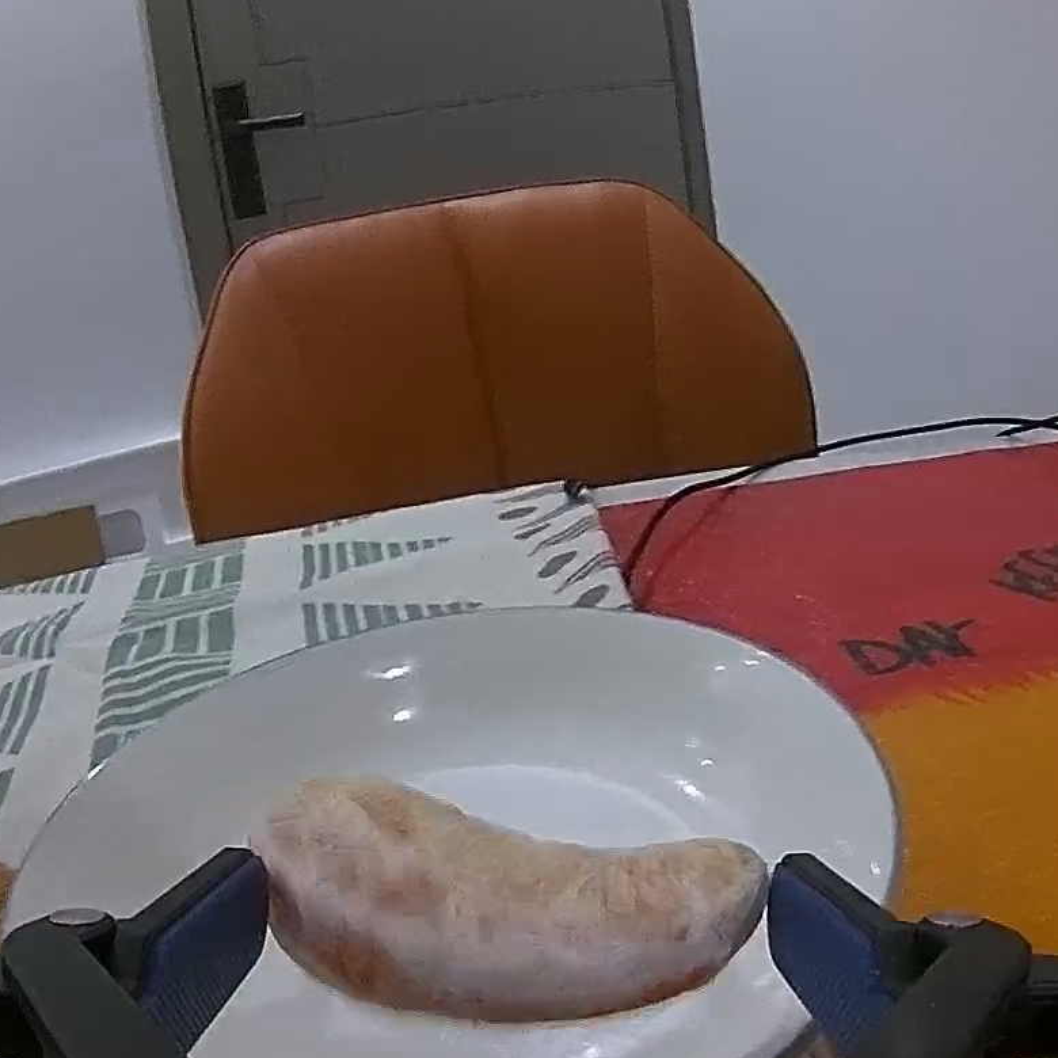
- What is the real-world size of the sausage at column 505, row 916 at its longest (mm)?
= 60
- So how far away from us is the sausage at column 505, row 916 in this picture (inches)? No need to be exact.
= 5
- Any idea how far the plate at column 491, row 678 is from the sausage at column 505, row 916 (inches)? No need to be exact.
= 7
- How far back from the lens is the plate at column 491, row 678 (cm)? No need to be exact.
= 30
